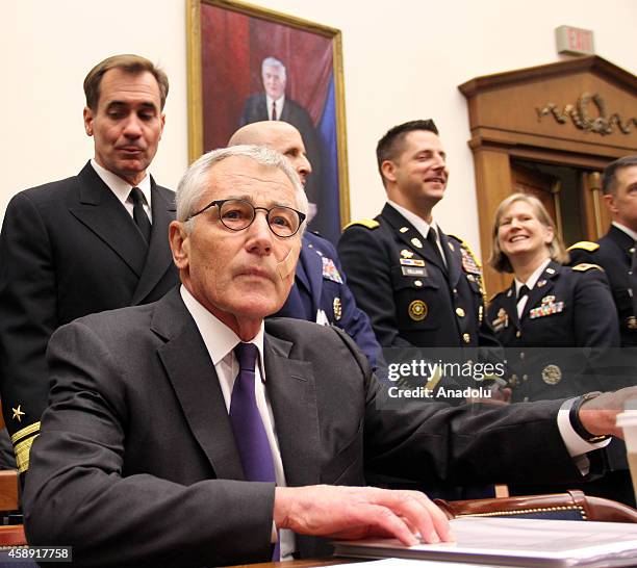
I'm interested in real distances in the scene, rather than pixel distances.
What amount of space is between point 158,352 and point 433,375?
108cm

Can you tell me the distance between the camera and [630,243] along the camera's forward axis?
3859 mm

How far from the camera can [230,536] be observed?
3.67 feet

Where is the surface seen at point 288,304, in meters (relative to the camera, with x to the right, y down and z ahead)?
(-0.09, 0.06, 2.52)

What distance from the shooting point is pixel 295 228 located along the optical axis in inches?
63.0

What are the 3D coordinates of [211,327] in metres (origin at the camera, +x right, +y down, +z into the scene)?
(-0.19, 0.08, 1.53)

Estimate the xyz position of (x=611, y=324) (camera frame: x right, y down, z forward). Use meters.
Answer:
(1.14, 0.16, 3.35)

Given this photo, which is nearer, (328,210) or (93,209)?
(93,209)

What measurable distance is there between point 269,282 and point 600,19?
6.03m

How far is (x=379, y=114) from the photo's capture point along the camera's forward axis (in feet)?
18.0

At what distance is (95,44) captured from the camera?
434cm

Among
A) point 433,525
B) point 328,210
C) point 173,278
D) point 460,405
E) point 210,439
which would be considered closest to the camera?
point 433,525

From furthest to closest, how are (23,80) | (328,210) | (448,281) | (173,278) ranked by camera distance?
(328,210) → (23,80) → (448,281) → (173,278)

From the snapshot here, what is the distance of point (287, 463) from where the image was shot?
4.69 feet

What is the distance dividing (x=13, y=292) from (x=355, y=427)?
1.03m

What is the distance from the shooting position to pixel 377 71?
5.54m

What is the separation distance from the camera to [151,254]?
2271 millimetres

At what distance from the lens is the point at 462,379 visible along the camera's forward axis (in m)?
2.30

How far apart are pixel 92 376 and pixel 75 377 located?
0.11ft

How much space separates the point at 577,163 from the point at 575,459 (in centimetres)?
539

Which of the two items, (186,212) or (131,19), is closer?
(186,212)

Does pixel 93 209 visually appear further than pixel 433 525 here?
Yes

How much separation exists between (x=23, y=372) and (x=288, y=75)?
3388 mm
